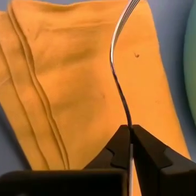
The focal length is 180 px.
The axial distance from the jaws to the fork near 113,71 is 0.031m.
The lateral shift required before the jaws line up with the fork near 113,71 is 0.009m to the left.
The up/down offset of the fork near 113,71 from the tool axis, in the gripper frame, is 0.031m up.
